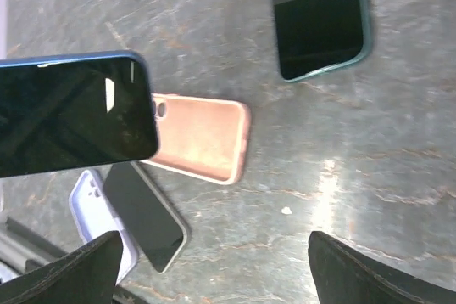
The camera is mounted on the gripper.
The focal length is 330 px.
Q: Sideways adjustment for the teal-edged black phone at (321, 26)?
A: 80 mm to the right.
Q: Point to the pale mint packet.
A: The camera can't see the pale mint packet from here.
